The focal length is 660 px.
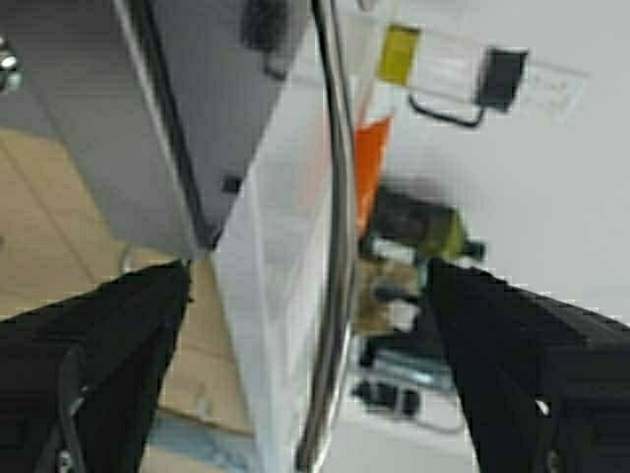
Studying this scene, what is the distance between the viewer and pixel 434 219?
1342mm

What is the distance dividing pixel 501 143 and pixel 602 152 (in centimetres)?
17.8

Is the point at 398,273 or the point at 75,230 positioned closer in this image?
the point at 75,230

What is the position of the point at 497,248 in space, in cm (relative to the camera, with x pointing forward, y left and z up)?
(150.8, -41.6, 1.1)

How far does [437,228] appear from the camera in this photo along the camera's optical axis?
1.335 metres

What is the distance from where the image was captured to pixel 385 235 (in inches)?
53.22

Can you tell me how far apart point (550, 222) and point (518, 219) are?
0.066 m

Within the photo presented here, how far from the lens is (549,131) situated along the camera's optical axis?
1172 millimetres

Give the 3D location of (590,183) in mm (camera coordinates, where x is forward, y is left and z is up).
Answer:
(1252, -524, 134)

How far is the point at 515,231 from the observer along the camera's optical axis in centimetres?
143.3

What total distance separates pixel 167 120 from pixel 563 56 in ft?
3.180

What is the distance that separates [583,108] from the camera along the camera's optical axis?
3.646ft

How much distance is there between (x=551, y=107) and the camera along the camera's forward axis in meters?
1.095

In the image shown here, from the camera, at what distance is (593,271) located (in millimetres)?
1484

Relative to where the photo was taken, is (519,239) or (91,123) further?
(519,239)

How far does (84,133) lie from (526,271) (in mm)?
1446

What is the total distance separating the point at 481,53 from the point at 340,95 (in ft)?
2.325

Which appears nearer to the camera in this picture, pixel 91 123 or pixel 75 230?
pixel 91 123

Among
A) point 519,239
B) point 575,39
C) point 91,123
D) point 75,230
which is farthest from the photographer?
point 519,239

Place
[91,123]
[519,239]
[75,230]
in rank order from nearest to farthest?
[91,123]
[75,230]
[519,239]

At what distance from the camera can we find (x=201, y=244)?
29.2 cm

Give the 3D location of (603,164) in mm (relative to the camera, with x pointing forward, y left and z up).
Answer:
(1202, -528, 165)

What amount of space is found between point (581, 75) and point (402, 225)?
448 millimetres
